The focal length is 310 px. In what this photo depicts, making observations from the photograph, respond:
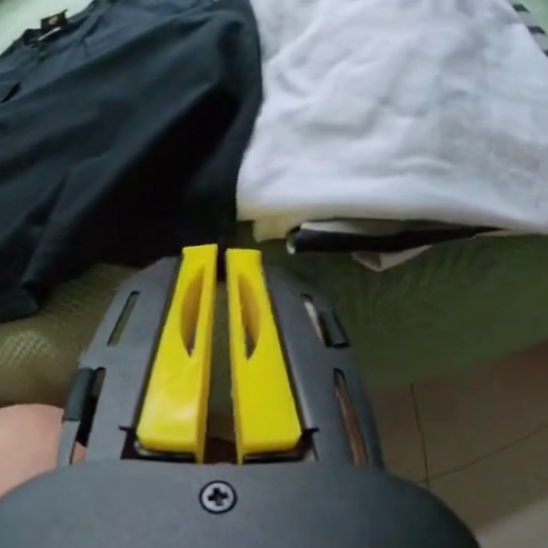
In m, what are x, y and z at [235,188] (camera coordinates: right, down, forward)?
(-0.022, -0.049, 0.173)

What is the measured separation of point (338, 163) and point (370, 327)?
10.2 cm

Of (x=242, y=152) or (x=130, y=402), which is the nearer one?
(x=130, y=402)

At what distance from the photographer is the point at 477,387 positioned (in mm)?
593

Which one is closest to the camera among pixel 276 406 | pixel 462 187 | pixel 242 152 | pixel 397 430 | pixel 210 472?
pixel 210 472

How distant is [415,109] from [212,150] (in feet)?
0.41

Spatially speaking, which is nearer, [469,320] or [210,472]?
[210,472]

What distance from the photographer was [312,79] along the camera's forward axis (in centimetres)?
17.4

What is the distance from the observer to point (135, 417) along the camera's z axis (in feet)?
0.20

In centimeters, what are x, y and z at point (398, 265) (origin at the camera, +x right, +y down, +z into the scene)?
(7.6, -0.5, 18.3)

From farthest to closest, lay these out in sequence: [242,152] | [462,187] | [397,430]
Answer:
[397,430] → [242,152] → [462,187]

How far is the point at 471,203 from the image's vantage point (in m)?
0.14

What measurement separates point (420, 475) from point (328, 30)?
74.1 cm

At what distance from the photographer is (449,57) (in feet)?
0.49

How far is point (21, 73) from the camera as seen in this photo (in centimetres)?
31.3

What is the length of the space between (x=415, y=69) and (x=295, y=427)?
0.617 ft

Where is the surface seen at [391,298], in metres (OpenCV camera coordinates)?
(0.074, 0.015, 0.188)

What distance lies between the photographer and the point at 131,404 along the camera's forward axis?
0.204ft

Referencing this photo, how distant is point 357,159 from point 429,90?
6.3cm

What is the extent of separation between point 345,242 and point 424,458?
0.64 meters

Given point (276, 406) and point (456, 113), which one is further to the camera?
point (456, 113)

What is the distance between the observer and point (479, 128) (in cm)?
14.3

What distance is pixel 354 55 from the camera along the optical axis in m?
0.16
